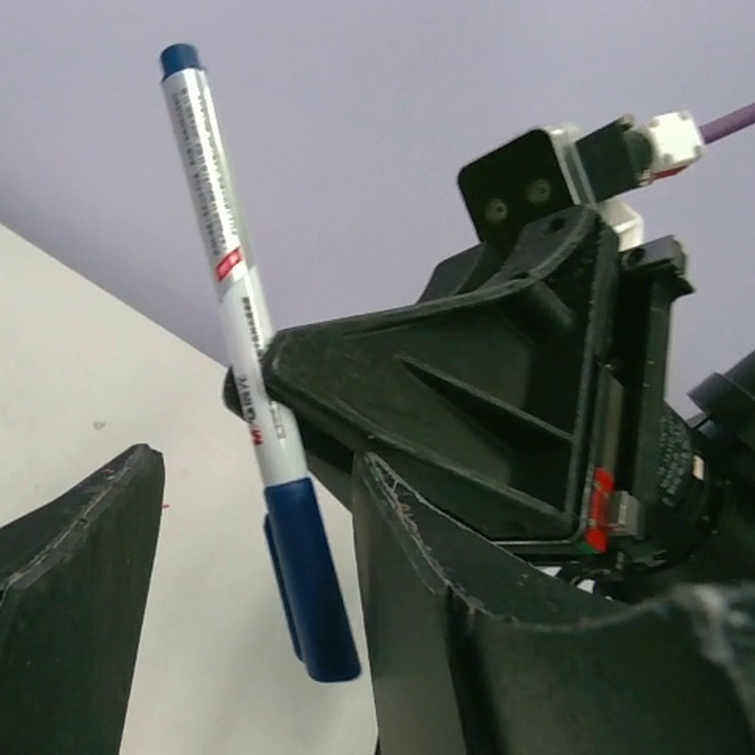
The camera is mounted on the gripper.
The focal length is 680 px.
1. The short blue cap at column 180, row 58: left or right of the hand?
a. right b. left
b.
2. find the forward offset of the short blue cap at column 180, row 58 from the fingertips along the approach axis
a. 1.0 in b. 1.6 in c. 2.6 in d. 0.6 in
c.
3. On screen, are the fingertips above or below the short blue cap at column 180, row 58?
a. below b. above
a.
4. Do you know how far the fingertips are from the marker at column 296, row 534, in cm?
2.0 cm
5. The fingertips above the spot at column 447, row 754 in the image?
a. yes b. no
a.
